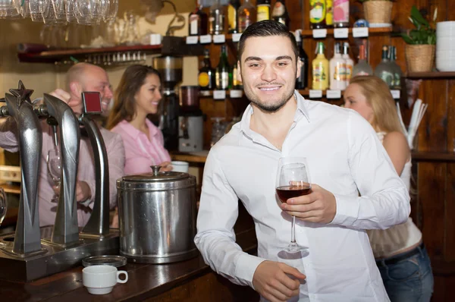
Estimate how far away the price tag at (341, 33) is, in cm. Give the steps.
Edges: (333, 33), (348, 33)
Actual size ≈ 10.0 cm
Apparent size = 348 - 333 = 15 px
Focal length ≈ 600 px
Distance = focal length * actual size / apparent size = 600 * 10.0 / 15 = 400.0 cm
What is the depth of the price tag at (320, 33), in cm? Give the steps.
Edges: (312, 33), (327, 33)
Actual size ≈ 10.1 cm
Apparent size = 327 - 312 = 15 px
Distance = focal length * actual size / apparent size = 600 * 10.1 / 15 = 404.0 cm
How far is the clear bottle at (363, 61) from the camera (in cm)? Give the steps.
Edges: (361, 43), (364, 75)
Actual size ≈ 21.2 cm
Apparent size = sqrt((364 - 361)^2 + (75 - 43)^2) = 32 px
Distance = focal length * actual size / apparent size = 600 * 21.2 / 32 = 397.5 cm
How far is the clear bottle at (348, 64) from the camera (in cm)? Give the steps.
Edges: (343, 42), (348, 84)
Actual size ≈ 28.3 cm
Apparent size = sqrt((348 - 343)^2 + (84 - 42)^2) = 42 px
Distance = focal length * actual size / apparent size = 600 * 28.3 / 42 = 404.3 cm
